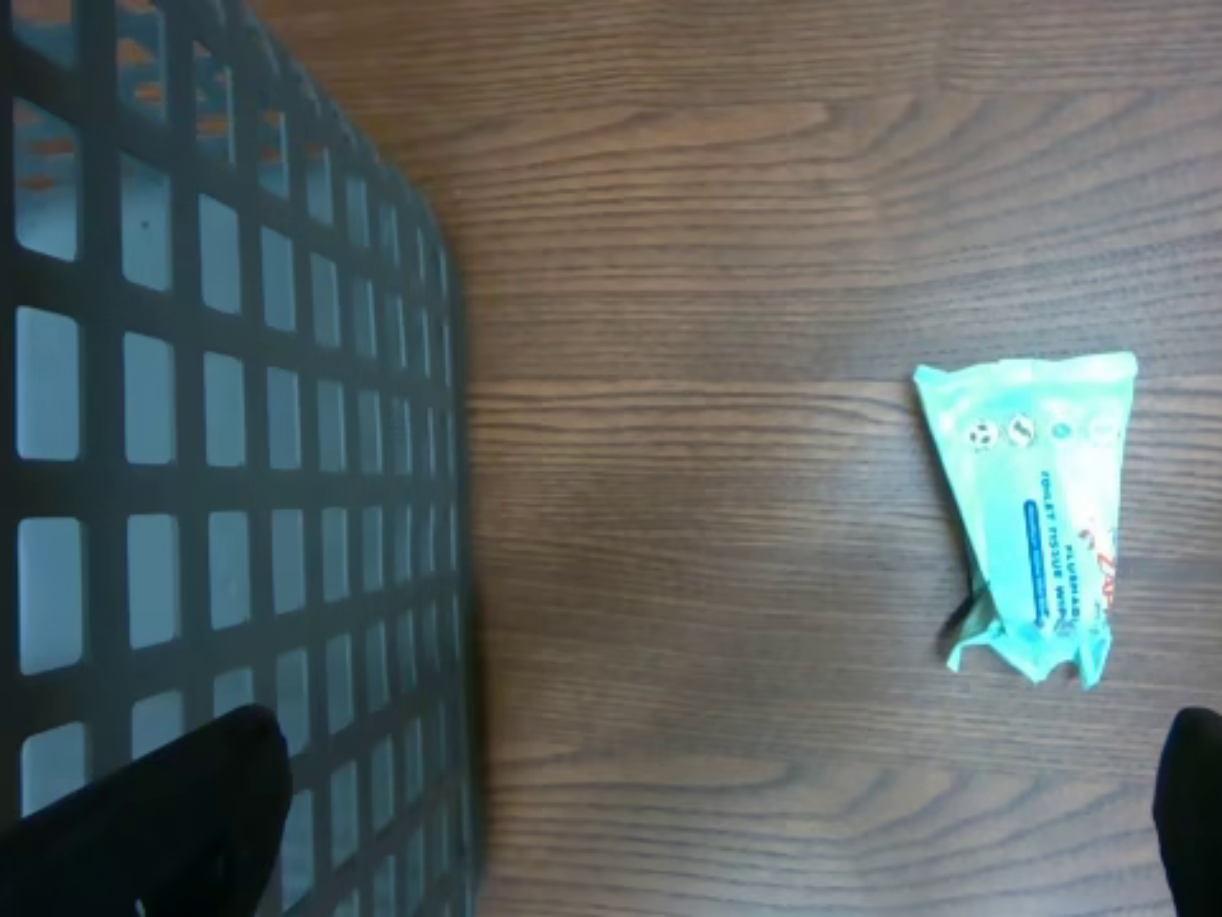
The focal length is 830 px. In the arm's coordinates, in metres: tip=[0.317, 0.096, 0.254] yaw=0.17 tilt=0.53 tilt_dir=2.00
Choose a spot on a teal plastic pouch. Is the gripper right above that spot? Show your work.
Teal plastic pouch: at (1024, 416)
Spot straight below the gripper: (796, 577)
Gap right in the picture ~ 0.091 m
Gap up in the picture ~ 0.067 m
Picture right, in the arm's axes = (cos(yaw), sin(yaw)) = (cos(0.17), sin(0.17)) = (0.986, 0.169)
Picture up, in the arm's axes = (-sin(yaw), cos(yaw)) = (-0.169, 0.986)
Move = gap right * picture right + gap up * picture up = 0.091 * (0.986, 0.169) + 0.067 * (-0.169, 0.986) = (0.078, 0.081) m
New position = tip + move = (0.317, 0.096) + (0.078, 0.081) = (0.395, 0.177) m
Length of the move = sqrt(0.078**2 + 0.081**2) = 0.112 m
Lined up (within 0.02 m)? 0.112 >= 0.02, so no
